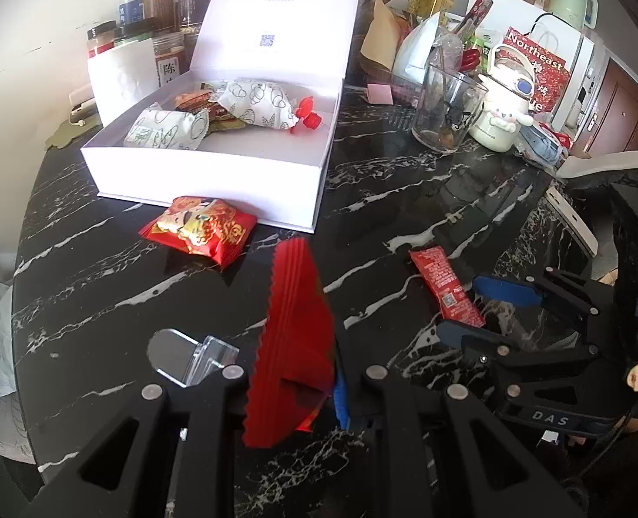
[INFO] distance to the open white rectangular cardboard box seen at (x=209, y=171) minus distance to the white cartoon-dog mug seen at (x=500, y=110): -12.2 cm
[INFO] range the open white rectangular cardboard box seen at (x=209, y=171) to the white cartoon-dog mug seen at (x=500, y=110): 41.0 cm
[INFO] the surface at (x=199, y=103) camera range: 25.0 cm
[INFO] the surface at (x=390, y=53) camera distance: 39.4 cm
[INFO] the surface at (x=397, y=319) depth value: 17.2 cm
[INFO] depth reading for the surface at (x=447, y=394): 6.7 cm
